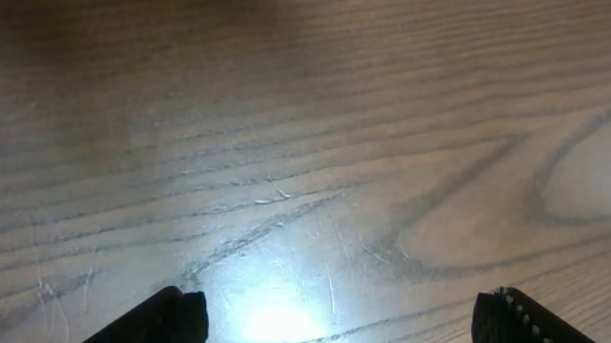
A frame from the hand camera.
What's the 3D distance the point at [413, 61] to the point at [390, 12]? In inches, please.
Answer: 1.0 inches
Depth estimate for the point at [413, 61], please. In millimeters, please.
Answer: 208 millimeters
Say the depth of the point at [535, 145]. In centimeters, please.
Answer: 23.9 centimeters
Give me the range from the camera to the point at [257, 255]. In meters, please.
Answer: 0.203 meters
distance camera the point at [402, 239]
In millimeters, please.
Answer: 224 millimeters
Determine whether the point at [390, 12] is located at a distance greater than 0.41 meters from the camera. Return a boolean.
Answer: false
